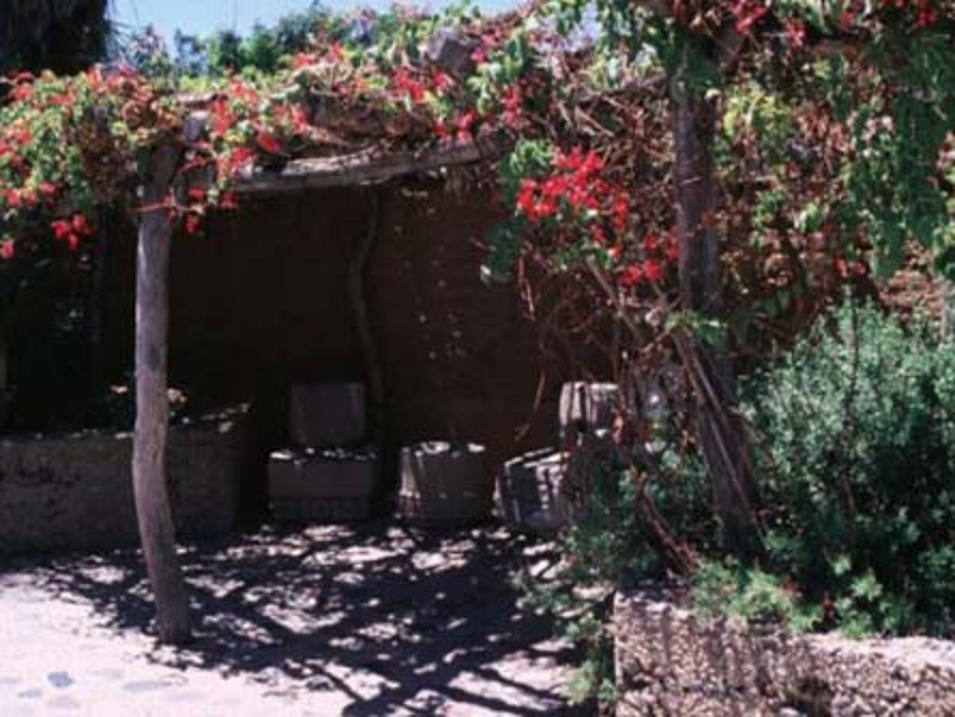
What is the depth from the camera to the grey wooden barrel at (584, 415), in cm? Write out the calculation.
Edge pixels: (570, 381), (570, 442)
Physical size across the view ≈ 30.4 cm
Size in pixels = 442 − 381 = 61 px
Focal length ≈ 1400 px
Distance from the camera = focal length × physical size / size in pixels = 1400 × 30.4 / 61 = 697.7 cm
